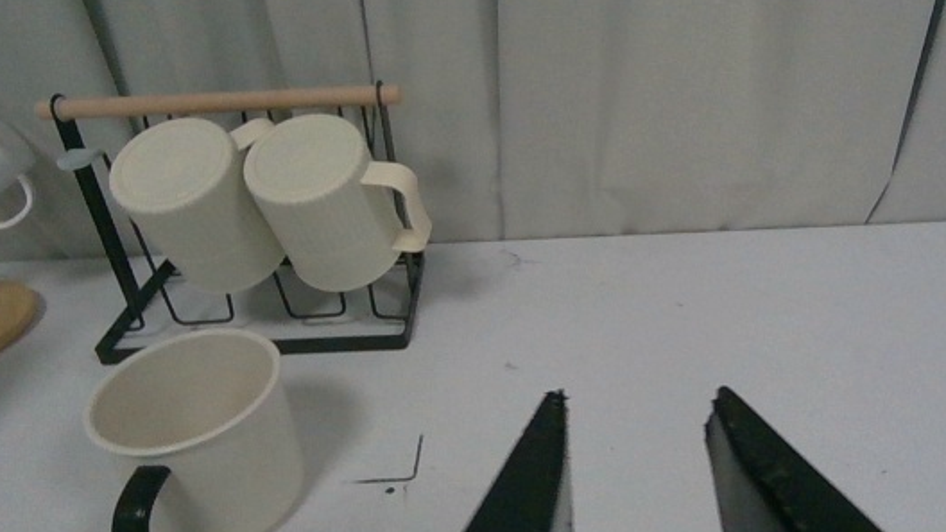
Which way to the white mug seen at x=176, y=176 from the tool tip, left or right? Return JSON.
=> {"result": "left"}
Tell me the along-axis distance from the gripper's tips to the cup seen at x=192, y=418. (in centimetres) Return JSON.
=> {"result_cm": 23.2}
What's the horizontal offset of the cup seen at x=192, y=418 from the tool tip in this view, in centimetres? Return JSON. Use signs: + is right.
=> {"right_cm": -21.8}
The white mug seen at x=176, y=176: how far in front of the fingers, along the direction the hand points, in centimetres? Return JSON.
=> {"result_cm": 31.4}
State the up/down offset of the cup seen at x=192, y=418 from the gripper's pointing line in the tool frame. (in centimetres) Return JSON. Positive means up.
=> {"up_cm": -22.8}
